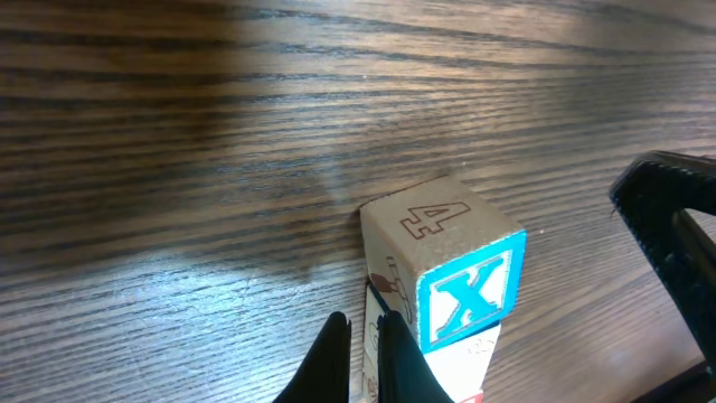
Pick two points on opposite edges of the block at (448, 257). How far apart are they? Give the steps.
Physical size ~ 4.1 cm
Opposite edges: (417, 186), (480, 329)
Size in the image = sqrt((480 - 417)**2 + (329 - 186)**2) = 156 px
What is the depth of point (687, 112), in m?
0.141
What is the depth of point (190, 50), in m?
0.065
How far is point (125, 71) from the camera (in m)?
0.063
